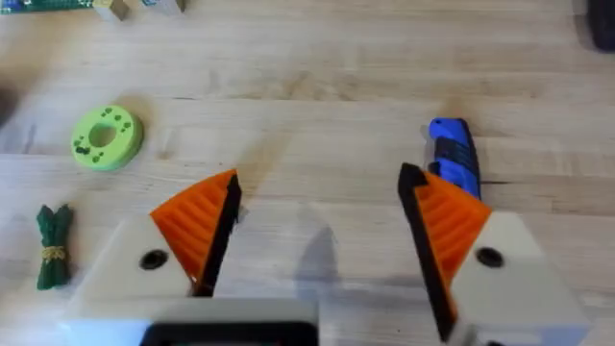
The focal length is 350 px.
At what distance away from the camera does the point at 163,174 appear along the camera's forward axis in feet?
1.536

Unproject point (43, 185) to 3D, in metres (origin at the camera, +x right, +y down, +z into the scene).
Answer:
(-0.363, 0.023, 0.476)

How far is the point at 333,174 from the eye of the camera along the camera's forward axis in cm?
45.0

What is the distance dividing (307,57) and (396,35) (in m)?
0.136

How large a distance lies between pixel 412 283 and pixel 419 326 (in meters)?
0.045

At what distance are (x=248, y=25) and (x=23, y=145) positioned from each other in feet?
1.211

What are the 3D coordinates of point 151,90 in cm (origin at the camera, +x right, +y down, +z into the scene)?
(-23.7, -11.4, 51.9)

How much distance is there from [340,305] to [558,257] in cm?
25.1

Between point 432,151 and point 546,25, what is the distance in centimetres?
26.6

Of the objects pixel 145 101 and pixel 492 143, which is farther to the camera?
pixel 145 101

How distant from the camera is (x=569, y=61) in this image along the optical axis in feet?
1.585

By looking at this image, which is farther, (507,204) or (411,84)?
(411,84)

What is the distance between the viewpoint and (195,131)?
0.488 meters

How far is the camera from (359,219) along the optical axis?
42.7 centimetres

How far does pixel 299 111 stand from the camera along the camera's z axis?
0.487m

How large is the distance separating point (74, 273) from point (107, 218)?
73 mm

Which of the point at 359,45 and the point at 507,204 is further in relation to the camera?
the point at 359,45

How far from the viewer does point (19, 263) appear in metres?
0.440

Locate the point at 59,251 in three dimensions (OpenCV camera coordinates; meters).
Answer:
(-0.307, 0.102, 0.427)

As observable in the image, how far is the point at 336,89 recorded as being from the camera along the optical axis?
49.5 cm

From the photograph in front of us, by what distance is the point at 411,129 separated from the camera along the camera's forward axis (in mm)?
464
